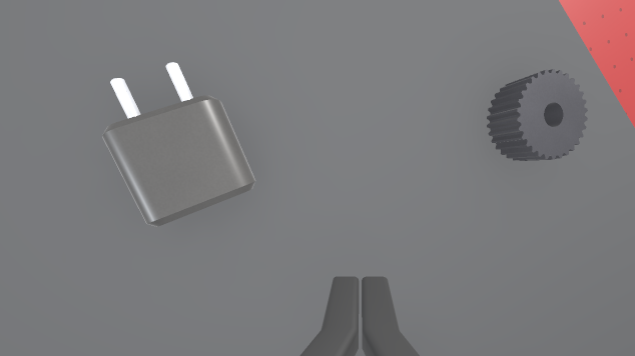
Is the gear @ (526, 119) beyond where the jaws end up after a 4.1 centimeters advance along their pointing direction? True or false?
True.

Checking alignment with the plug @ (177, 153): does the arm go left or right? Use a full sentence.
Relative to the end effector, the plug @ (177, 153) falls on the left.

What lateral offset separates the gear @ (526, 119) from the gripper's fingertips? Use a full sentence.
The TCP must translate sideways to align with the gear @ (526, 119), by 7.7 centimeters to the right.

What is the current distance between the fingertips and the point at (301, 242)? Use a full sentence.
The point at (301, 242) lies roughly 3.8 centimeters from the fingertips.

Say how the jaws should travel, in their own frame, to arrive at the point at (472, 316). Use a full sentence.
For the jaws to reach the point at (472, 316), they need to travel 6.2 centimeters to the right, 5.2 centimeters down and 3.5 centimeters forward.

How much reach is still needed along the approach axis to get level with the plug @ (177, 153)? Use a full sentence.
Counting only the direction the gripper points, the plug @ (177, 153) is ahead of the jaw tips by 1.3 centimeters.

